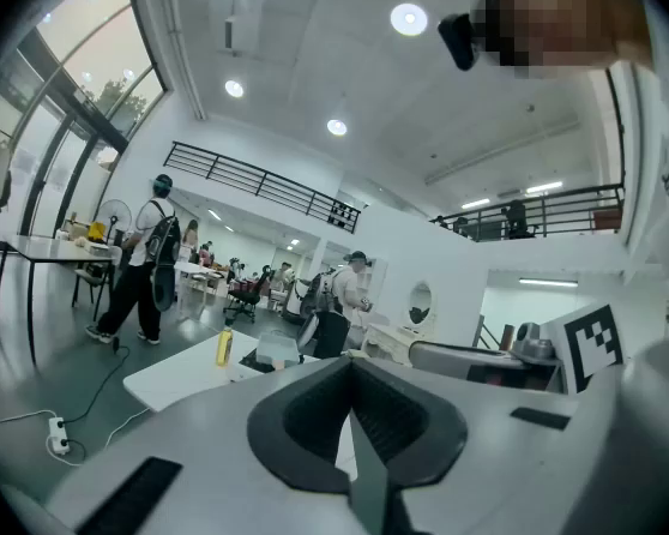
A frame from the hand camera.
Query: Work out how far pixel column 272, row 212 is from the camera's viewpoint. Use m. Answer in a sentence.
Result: The z-distance from the camera to pixel column 272, row 212 is 4.59 meters.
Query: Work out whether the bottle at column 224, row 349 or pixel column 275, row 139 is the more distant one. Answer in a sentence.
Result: Between the bottle at column 224, row 349 and pixel column 275, row 139, the greater distance from the camera belongs to pixel column 275, row 139.
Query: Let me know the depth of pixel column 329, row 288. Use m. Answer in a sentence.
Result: The camera sees pixel column 329, row 288 at a depth of 1.89 meters.
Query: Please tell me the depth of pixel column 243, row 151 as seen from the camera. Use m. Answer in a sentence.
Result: The z-distance from the camera to pixel column 243, row 151 is 4.28 meters.
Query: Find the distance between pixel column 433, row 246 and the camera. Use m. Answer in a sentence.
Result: The camera sees pixel column 433, row 246 at a depth of 2.45 meters.
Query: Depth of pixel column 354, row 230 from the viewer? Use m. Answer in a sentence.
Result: Pixel column 354, row 230 has a depth from the camera of 5.23 meters.
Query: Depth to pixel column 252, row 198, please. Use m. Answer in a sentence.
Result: Looking through the camera, pixel column 252, row 198 is about 4.40 meters away.
